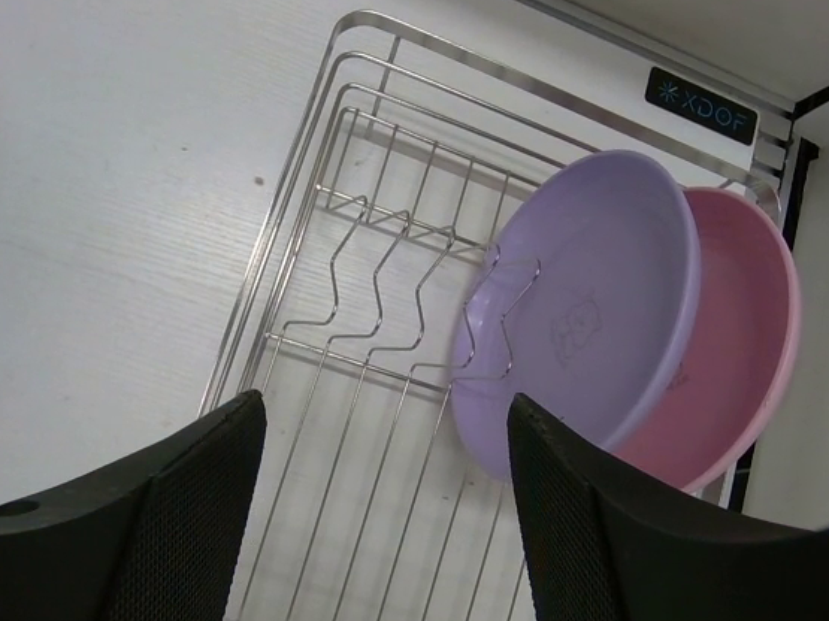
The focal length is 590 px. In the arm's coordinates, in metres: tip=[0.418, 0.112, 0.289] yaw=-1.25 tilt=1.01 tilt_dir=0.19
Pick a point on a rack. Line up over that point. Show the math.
Rack: at (381, 568)
Going straight down, the gripper lands at: (324, 407)
Offset right in the picture ≈ 0.043 m
Offset up in the picture ≈ -0.114 m
Picture right, in the arm's axes = (cos(yaw), sin(yaw)) = (cos(-1.25), sin(-1.25)) = (0.315, -0.949)
Picture up, in the arm's axes = (-sin(yaw), cos(yaw)) = (0.949, 0.315)
Move = offset right × picture right + offset up × picture up = 0.043 × (0.315, -0.949) + (-0.114) × (0.949, 0.315) = (-0.095, -0.077) m
Goal = tip + move = (0.418, 0.112) + (-0.095, -0.077) = (0.323, 0.035) m
Distance to move = √((-0.095)² + (-0.077)²) = 0.122 m
Lined up already (within 0.02 m)? 0.122 ≥ 0.02, so no
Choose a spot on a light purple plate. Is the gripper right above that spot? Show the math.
Light purple plate: at (593, 269)
Going straight down, the gripper lands at: (324, 407)
Offset right in the picture ≈ 0.149 m
Offset up in the picture ≈ 0.081 m
Picture right, in the arm's axes = (cos(yaw), sin(yaw)) = (cos(-1.25), sin(-1.25)) = (0.315, -0.949)
Picture up, in the arm's axes = (-sin(yaw), cos(yaw)) = (0.949, 0.315)
Move = offset right × picture right + offset up × picture up = 0.149 × (0.315, -0.949) + 0.081 × (0.949, 0.315) = (0.124, -0.116) m
Goal = tip + move = (0.418, 0.112) + (0.124, -0.116) = (0.542, -0.004) m
Distance to move = √(0.124² + (-0.116)²) = 0.170 m
Lined up (within 0.02 m)? 0.170 ≥ 0.02, so no
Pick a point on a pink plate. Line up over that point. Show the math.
Pink plate: at (729, 384)
Going straight down, the gripper lands at: (324, 407)
Offset right in the picture ≈ 0.195 m
Offset up in the picture ≈ 0.012 m
Picture right, in the arm's axes = (cos(yaw), sin(yaw)) = (cos(-1.25), sin(-1.25)) = (0.315, -0.949)
Picture up, in the arm's axes = (-sin(yaw), cos(yaw)) = (0.949, 0.315)
Move = offset right × picture right + offset up × picture up = 0.195 × (0.315, -0.949) + 0.012 × (0.949, 0.315) = (0.073, -0.181) m
Goal = tip + move = (0.418, 0.112) + (0.073, -0.181) = (0.491, -0.069) m
Distance to move = √(0.073² + (-0.181)²) = 0.195 m
Lined up already (within 0.02 m)? 0.195 ≥ 0.02, so no
